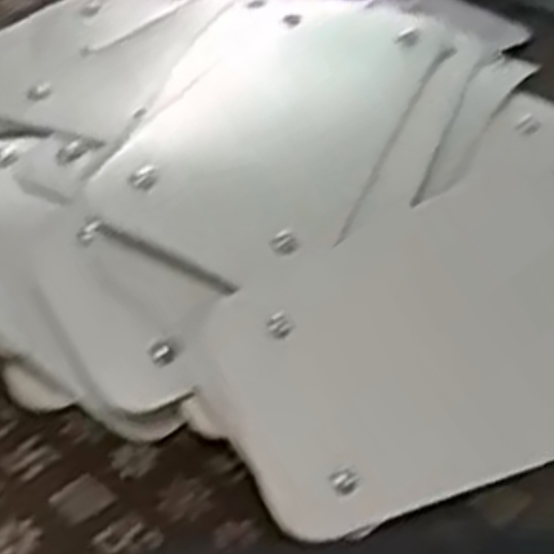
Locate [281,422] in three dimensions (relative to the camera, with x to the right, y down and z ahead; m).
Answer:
(0.002, 0.064, 0.595)

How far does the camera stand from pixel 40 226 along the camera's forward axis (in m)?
0.65

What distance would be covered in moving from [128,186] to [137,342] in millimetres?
82

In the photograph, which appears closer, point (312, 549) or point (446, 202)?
point (312, 549)

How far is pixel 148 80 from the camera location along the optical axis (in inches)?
30.17

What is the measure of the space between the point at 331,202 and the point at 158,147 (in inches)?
3.63

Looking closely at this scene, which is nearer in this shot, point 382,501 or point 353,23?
point 382,501

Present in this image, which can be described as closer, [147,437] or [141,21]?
[147,437]

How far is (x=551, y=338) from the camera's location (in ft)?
2.18

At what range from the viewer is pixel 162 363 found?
609mm

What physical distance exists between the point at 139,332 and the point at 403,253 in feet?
0.46

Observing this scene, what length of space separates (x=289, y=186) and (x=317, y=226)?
25mm

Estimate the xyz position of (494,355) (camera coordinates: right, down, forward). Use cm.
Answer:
(10.7, 3.9, 65.4)

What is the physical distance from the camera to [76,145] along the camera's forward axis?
718 millimetres

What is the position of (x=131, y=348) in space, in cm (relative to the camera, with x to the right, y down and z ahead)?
(-6.6, 3.2, 61.3)

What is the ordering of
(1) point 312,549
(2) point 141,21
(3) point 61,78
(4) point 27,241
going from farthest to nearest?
(2) point 141,21, (3) point 61,78, (4) point 27,241, (1) point 312,549

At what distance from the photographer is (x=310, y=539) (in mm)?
575

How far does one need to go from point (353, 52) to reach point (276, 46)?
0.150 feet

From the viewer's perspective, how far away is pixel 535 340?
66.1cm

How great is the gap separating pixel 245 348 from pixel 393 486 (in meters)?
0.09

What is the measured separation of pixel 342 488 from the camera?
593 mm

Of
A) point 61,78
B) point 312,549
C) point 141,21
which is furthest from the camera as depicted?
point 141,21

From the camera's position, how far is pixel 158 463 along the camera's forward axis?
24.10 inches
